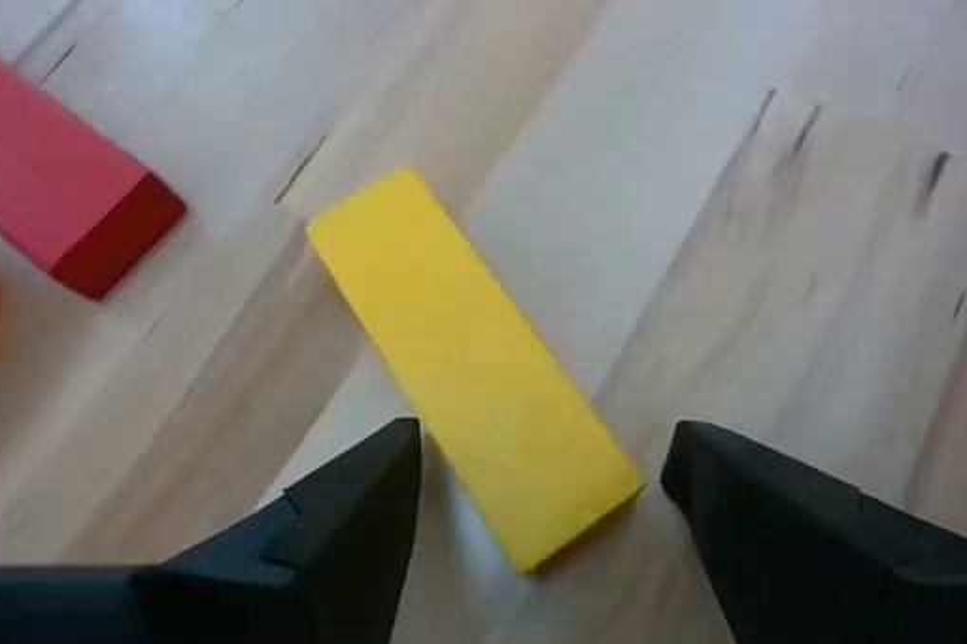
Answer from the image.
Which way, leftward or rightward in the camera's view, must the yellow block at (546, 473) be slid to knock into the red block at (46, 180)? leftward
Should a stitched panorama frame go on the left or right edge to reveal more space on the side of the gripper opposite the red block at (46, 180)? right
